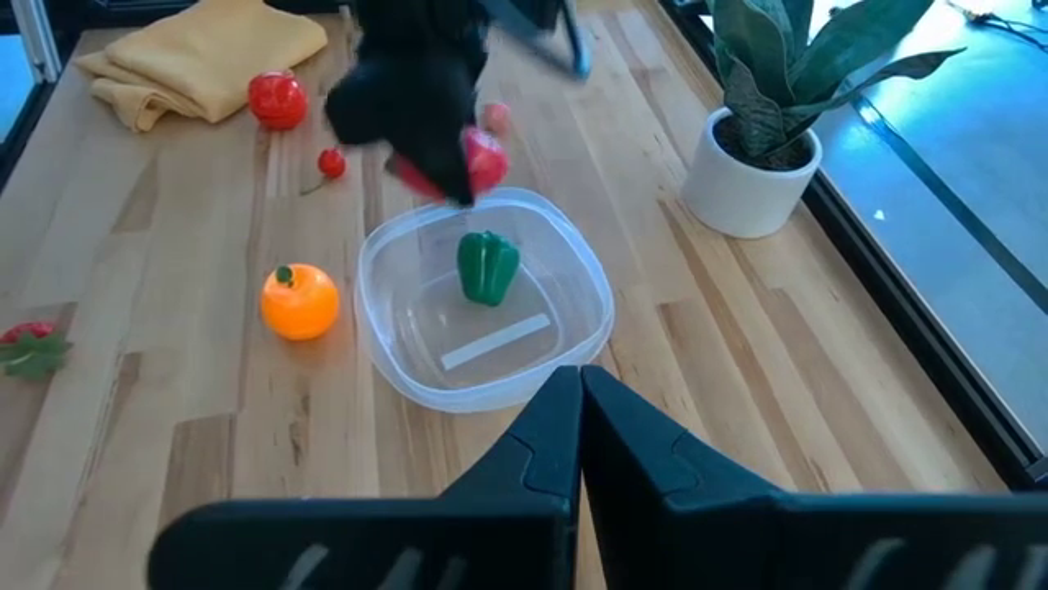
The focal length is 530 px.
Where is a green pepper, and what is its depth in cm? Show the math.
Location: (488, 256)
Opposite edges: (471, 298), (496, 234)
Size in the image = sqrt((496 - 471)**2 + (298 - 234)**2) = 69 px
Actual size ~ 5.3 cm
Depth = focal length * actual size / size in the image = 530 * 5.3 / 69 = 40.7 cm
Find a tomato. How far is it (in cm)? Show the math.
Location: (279, 100)
Opposite edges: (277, 72), (277, 128)
Size in the image = 128 - 72 = 56 px
Actual size ~ 5.3 cm
Depth = focal length * actual size / size in the image = 530 * 5.3 / 56 = 50.2 cm
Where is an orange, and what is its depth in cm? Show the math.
Location: (300, 292)
Opposite edges: (299, 264), (299, 340)
Size in the image = 340 - 264 = 76 px
Actual size ~ 5.4 cm
Depth = focal length * actual size / size in the image = 530 * 5.4 / 76 = 37.7 cm
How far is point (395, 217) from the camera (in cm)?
47.5
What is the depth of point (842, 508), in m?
0.034
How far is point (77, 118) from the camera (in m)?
0.533
